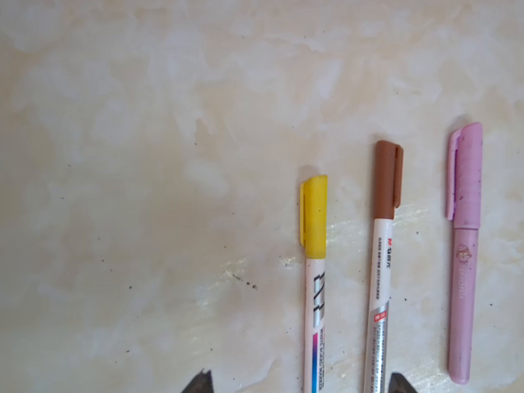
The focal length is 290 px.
For a narrow frame that holds only half the photo, left or right, which half should go in so the brown cap at (386, 180) is excluded? Answer: left
When the gripper slides sideways to push the brown cap at (386, 180), which side of the gripper leads, right or left, from the camera's view? Answer: right
